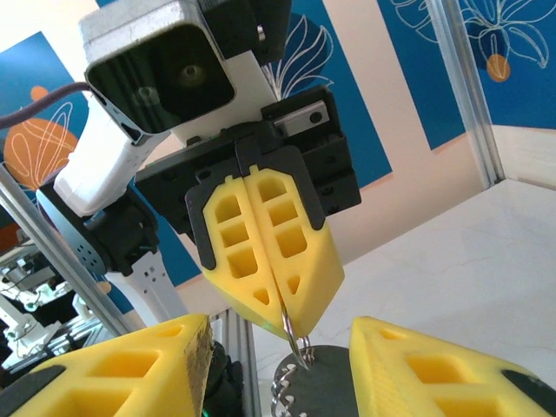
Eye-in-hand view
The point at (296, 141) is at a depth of 17.1 cm.
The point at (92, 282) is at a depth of 80.0 cm.
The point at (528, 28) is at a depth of 59.6 cm.
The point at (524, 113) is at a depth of 69.7 cm.
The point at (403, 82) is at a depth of 78.3 cm.
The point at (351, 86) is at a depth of 77.0 cm.
